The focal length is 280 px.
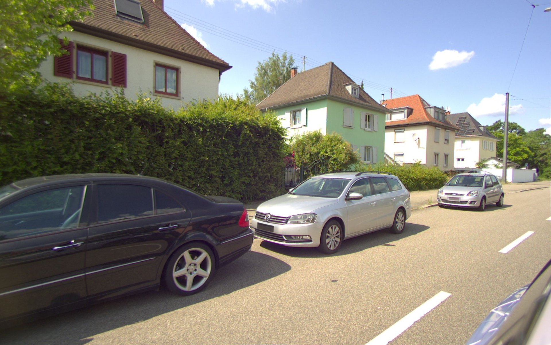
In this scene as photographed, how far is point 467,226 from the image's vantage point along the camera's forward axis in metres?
7.81

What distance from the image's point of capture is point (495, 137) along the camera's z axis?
49.4 metres

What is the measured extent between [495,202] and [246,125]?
41.5ft

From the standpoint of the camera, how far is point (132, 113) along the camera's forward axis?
329 inches

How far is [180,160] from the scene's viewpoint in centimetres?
915

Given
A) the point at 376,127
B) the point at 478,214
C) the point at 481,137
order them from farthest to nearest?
the point at 481,137
the point at 376,127
the point at 478,214

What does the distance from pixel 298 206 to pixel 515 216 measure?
8973mm

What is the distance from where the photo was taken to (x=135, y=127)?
26.9 ft

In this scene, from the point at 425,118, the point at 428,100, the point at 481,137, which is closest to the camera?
the point at 425,118

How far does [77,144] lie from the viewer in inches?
291

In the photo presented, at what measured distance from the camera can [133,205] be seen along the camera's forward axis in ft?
10.3

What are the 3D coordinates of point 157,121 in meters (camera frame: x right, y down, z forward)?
(-3.60, -1.43, 8.97)

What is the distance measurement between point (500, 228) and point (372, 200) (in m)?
4.28

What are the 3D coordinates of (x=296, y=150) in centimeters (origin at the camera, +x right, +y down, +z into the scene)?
(140, -104, 1641)

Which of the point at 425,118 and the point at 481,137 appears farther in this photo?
the point at 481,137

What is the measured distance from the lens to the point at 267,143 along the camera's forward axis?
1145 centimetres

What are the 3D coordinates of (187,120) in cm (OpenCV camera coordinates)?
(-276, -153, 935)

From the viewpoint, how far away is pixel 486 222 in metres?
8.42

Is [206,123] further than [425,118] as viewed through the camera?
No

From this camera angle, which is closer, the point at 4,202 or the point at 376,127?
the point at 4,202

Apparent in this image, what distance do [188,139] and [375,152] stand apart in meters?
21.6

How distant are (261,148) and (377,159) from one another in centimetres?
1930

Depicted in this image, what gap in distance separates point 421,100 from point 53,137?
40.7 m
